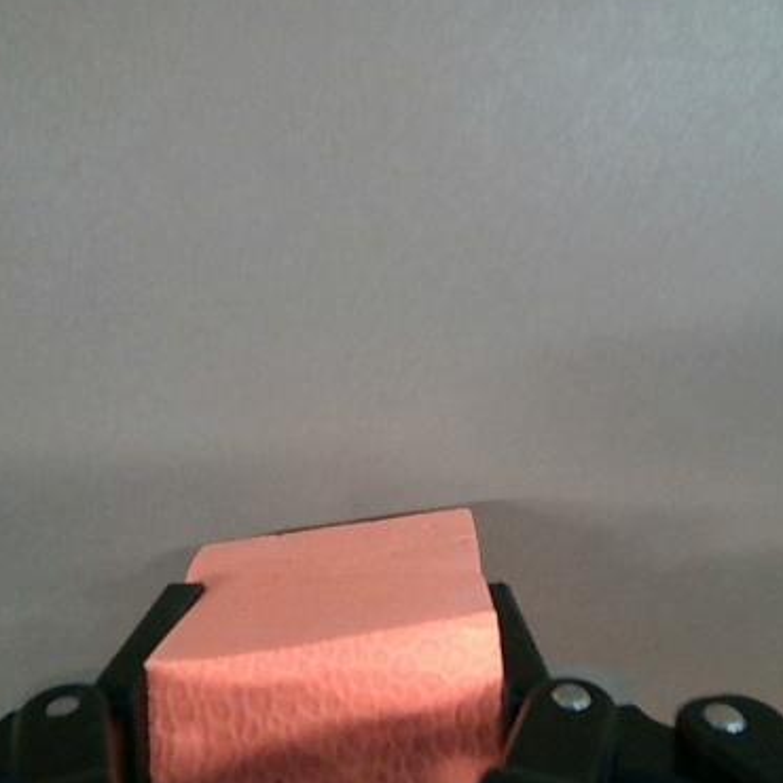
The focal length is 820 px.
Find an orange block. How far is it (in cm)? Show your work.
Pixel: (329, 680)
Edges: (149, 678), (500, 664)
Size in pixels = sqrt((500 - 149)^2 + (678 - 664)^2) = 351 px
Actual size: about 4.9 cm
Distance from the camera = focal length * actual size / size in pixels = 820 * 4.9 / 351 = 11.4 cm
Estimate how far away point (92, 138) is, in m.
0.195
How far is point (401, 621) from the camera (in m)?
0.115
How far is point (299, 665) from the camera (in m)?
0.110
